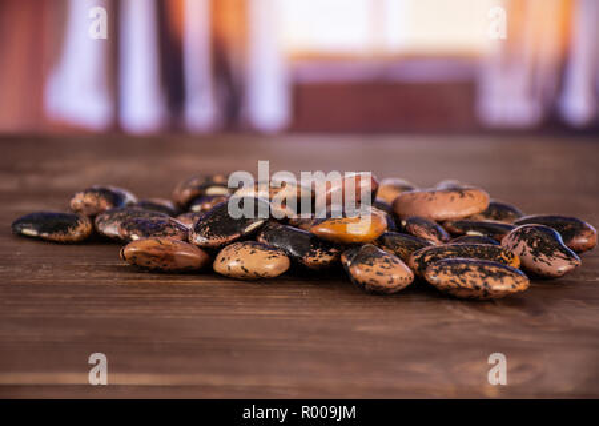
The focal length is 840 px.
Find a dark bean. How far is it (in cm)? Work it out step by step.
Position in the image: (461, 252)
Edge pixels: (410, 257), (517, 256)
Size in the image = sqrt((517 - 410)^2 + (257 - 256)^2) = 107 px
Actual size ≈ 2.2 cm
Depth = focal length * actual size / size in the image = 840 * 2.2 / 107 = 17.3 cm
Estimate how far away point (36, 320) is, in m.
0.152
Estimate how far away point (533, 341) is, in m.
0.146
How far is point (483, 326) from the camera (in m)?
0.151
